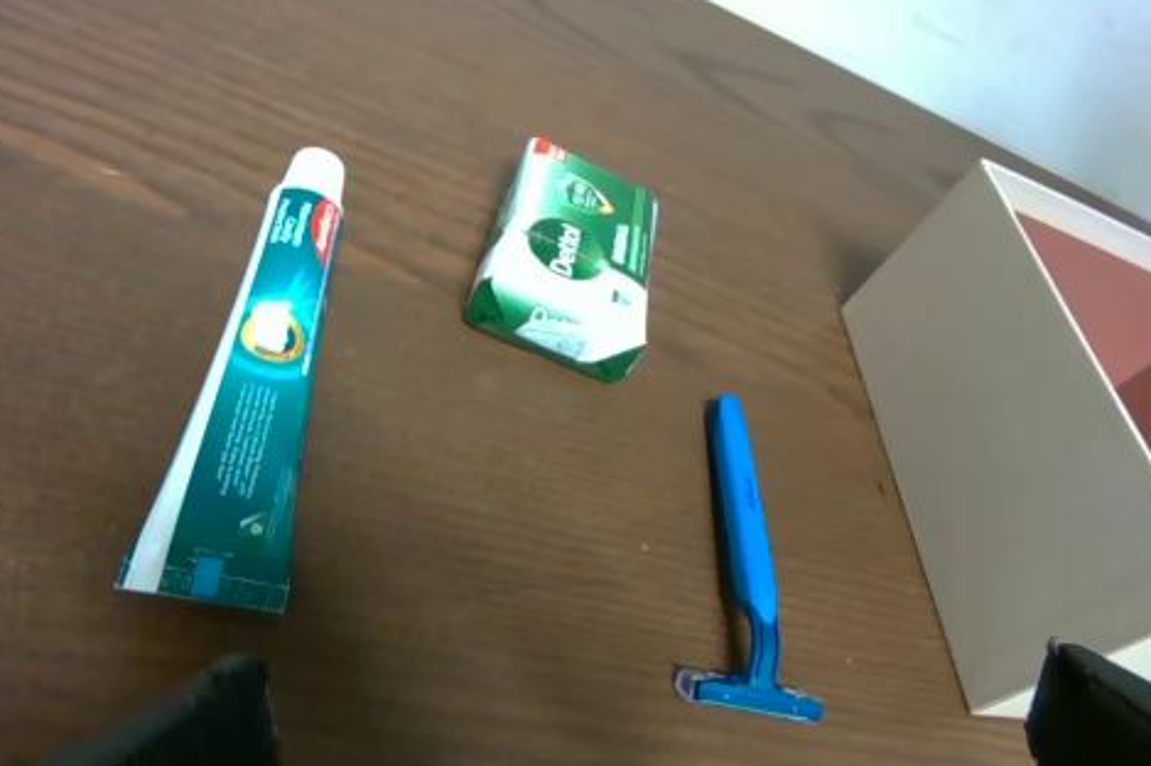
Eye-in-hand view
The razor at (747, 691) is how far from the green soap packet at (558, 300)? around 5.1 in
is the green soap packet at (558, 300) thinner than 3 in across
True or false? true
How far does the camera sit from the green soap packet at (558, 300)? around 10.0 in
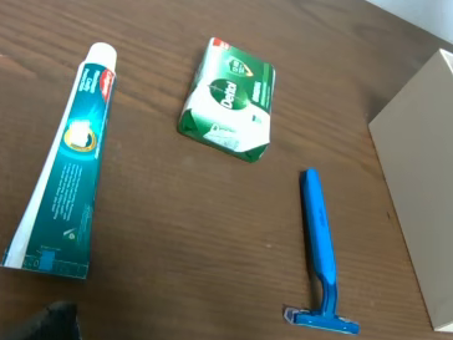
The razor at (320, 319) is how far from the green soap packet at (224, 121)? around 5.1 in
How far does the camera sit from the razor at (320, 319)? around 8.6 in
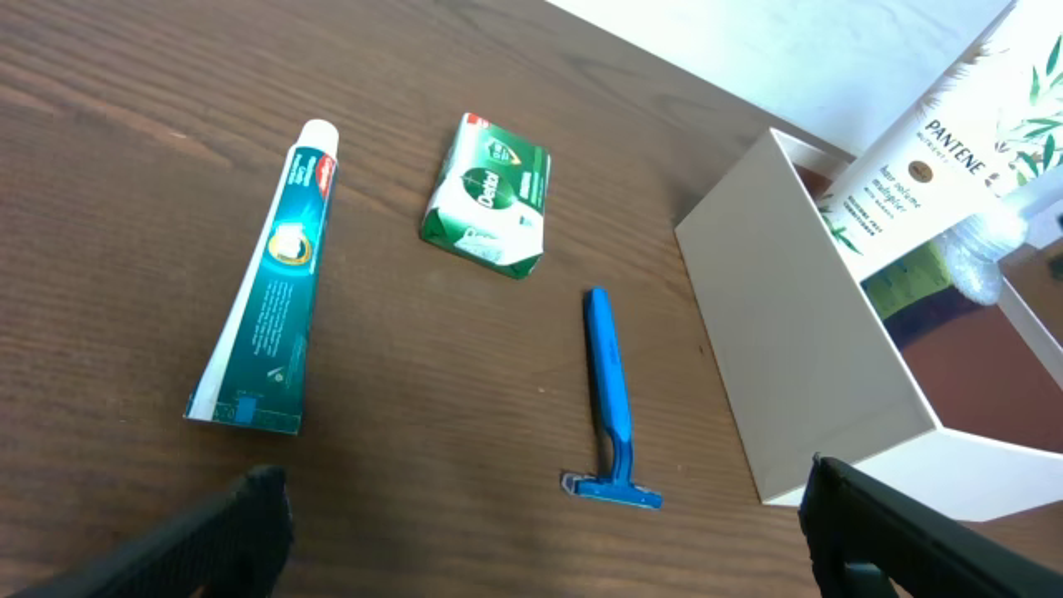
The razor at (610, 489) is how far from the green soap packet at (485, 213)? around 5.3 in
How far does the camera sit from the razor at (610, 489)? around 8.5 in
